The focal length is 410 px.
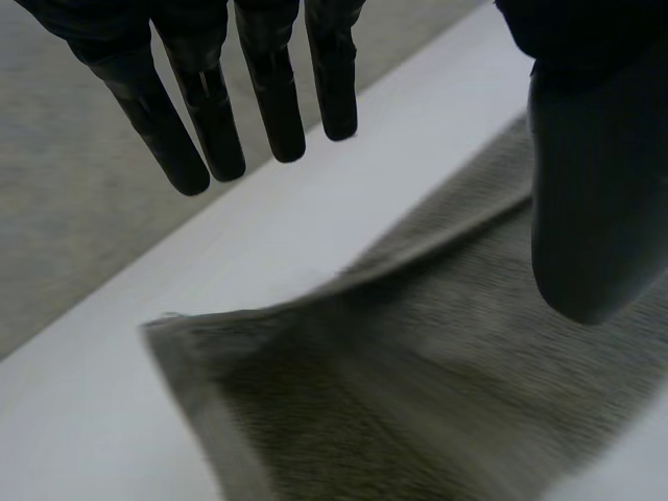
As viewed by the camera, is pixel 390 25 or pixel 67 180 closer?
pixel 67 180

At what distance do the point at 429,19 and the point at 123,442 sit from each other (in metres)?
0.797

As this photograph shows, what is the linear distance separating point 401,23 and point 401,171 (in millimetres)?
461

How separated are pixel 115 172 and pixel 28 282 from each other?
0.176 meters

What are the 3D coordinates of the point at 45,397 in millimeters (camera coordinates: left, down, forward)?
(268, 132, 375)

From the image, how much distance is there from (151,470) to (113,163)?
16.72 inches

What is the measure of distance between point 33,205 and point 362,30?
55.2 cm

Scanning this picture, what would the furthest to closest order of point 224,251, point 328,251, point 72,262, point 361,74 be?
point 361,74 → point 72,262 → point 224,251 → point 328,251

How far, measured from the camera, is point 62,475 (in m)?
0.274

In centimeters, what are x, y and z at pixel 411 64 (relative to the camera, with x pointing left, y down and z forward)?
(-13.2, -32.6, 70.0)

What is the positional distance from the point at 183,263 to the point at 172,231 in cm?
14.0

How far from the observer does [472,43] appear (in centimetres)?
62.9

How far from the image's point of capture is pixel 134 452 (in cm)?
25.8

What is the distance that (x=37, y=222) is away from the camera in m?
0.505

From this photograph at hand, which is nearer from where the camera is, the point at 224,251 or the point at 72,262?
the point at 224,251

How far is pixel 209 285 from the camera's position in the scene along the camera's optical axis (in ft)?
1.291

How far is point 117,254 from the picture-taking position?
561 mm

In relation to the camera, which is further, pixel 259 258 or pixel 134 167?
pixel 134 167

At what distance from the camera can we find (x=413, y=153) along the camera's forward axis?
41.6 centimetres

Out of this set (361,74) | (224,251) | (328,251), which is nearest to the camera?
(328,251)

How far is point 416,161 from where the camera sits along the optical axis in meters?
0.401

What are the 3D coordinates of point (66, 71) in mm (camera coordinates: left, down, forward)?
(320, -218, 484)

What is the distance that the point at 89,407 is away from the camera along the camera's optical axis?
1.063 ft
